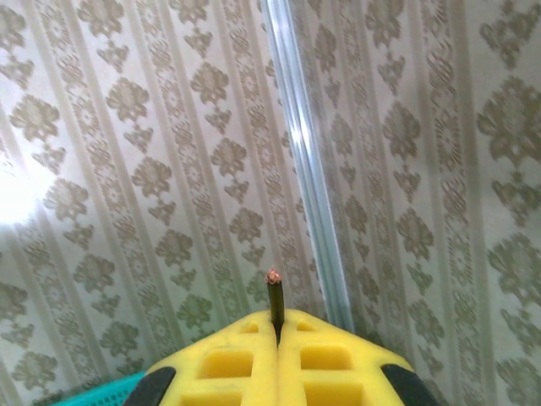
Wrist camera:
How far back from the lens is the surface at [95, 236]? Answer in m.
0.566 m

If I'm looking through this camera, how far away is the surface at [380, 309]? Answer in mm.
577 mm

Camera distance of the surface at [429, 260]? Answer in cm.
41.6 cm

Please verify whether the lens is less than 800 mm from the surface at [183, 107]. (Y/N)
Y

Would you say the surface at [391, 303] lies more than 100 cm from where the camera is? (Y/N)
N

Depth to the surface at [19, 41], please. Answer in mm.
491 mm

